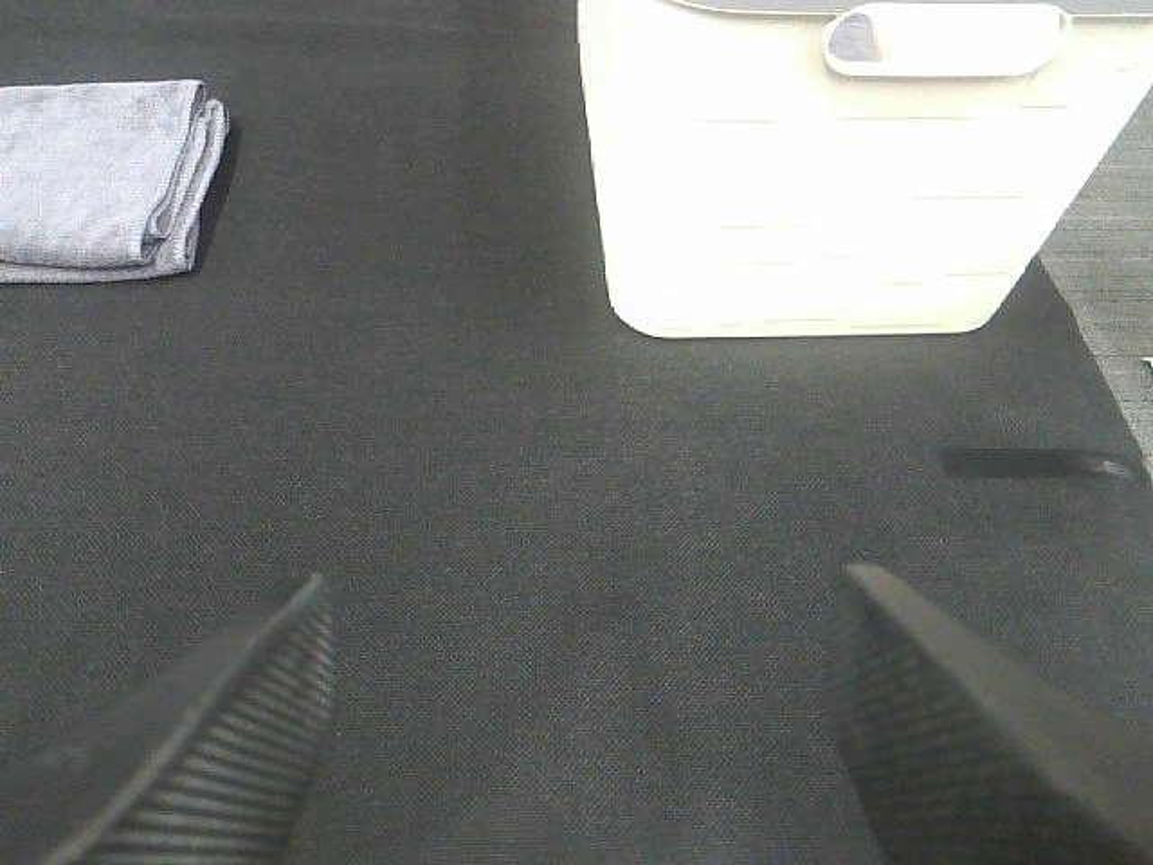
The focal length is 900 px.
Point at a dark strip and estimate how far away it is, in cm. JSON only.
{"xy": [1044, 462], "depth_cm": 44.3}
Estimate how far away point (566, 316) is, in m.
0.496
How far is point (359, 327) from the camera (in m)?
0.485
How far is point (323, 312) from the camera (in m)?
0.490
